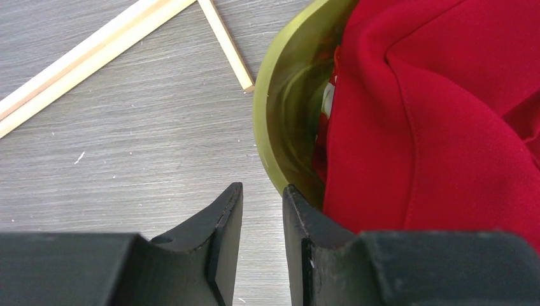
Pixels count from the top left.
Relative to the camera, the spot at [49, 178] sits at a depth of 397mm.
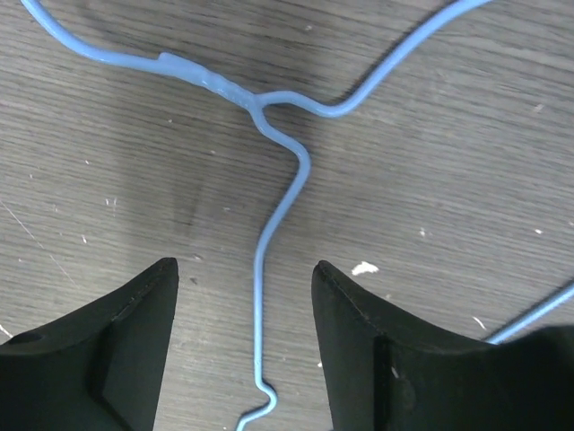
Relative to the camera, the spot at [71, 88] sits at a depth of 121mm.
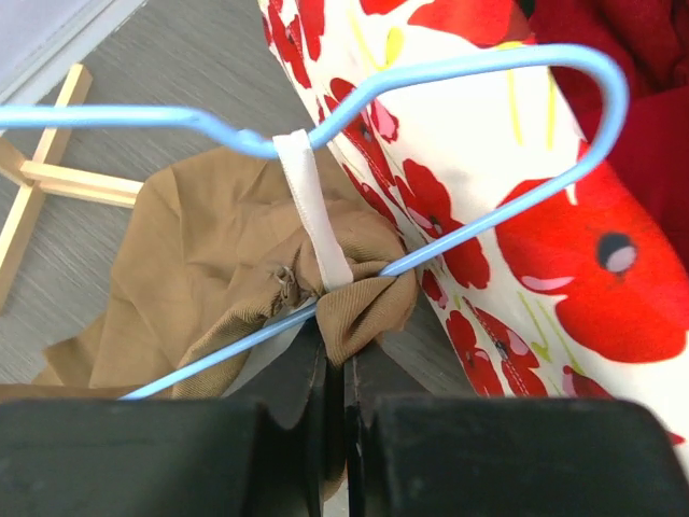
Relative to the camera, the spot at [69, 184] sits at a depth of 445mm.
